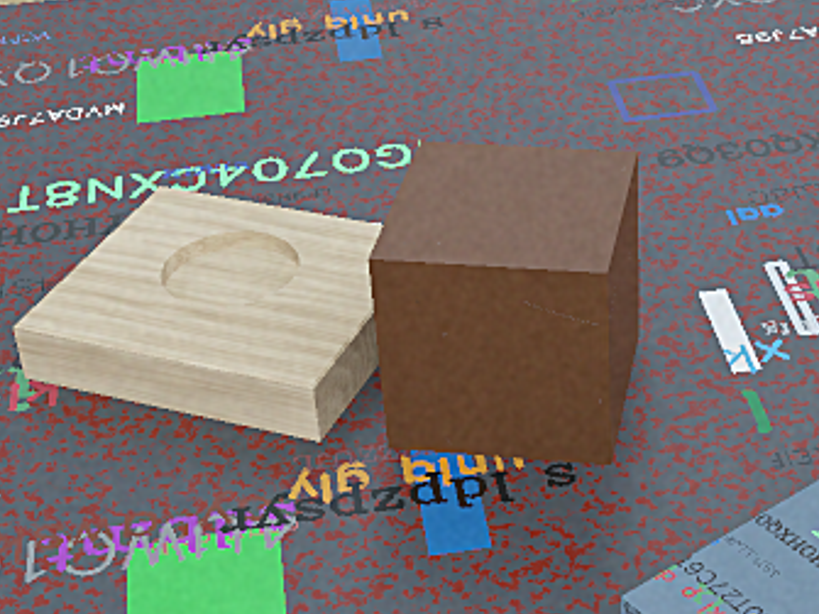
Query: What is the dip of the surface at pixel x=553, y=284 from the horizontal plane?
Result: 90°
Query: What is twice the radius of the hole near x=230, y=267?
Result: 26 mm
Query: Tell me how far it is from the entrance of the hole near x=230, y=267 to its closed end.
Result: 4 mm
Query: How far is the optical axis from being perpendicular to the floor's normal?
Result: 34°
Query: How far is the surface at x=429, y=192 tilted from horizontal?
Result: 0°
